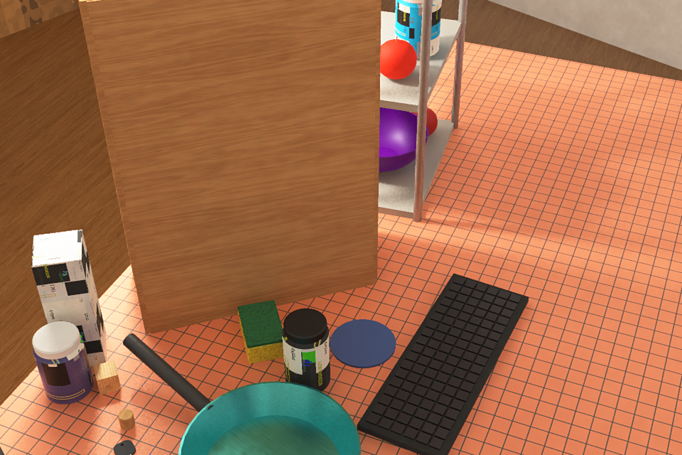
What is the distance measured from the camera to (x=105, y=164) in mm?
3353

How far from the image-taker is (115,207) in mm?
3151

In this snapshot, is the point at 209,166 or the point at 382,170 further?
the point at 382,170

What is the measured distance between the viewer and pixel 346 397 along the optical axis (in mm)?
1363

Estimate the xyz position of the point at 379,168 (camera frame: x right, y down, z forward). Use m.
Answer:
(0.071, -0.109, 1.731)

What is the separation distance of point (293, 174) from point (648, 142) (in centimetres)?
85.5

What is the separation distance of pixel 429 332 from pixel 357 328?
0.11 m

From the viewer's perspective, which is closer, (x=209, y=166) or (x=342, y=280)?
(x=209, y=166)

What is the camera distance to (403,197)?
1718 millimetres

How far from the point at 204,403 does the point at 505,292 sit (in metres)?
0.52

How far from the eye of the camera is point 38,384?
4.556ft

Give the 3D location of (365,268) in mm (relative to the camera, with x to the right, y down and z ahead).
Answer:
(40, 66, 1525)

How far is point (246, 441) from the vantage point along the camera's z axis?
1296 millimetres

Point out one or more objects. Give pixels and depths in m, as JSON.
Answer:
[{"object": "coaster", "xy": [362, 343], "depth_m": 1.441}, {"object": "cube", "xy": [106, 377], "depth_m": 1.357}]

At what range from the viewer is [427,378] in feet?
4.48

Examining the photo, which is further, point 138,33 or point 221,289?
point 221,289

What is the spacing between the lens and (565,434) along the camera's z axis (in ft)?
4.28

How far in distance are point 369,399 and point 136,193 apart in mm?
443
